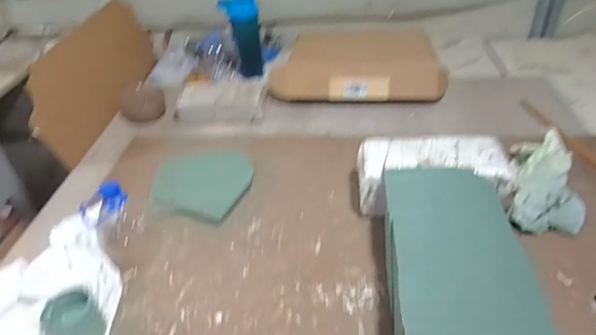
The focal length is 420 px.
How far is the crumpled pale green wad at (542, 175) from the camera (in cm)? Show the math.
Endpoints: (548, 130), (547, 231)
True size ≈ 17.1 cm
Size in the image = sqrt((548 - 547)^2 + (231 - 130)^2) = 101 px
Depth = focal length * true size / size in the image = 420 * 17.1 / 101 = 71.1 cm
